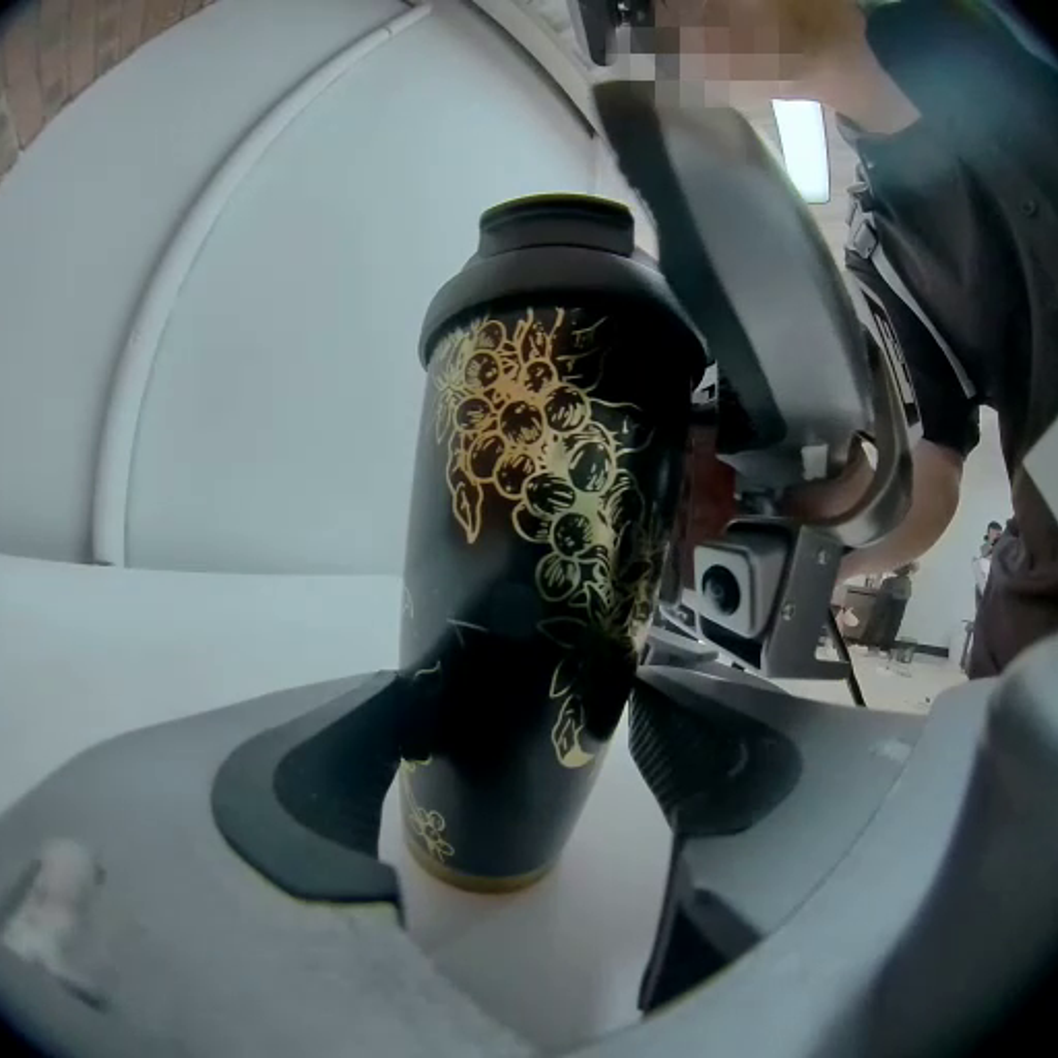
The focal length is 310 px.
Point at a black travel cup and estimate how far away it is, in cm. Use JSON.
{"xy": [561, 354], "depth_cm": 6.8}
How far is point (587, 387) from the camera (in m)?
0.068
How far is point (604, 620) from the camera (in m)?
0.075
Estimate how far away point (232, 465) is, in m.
0.338
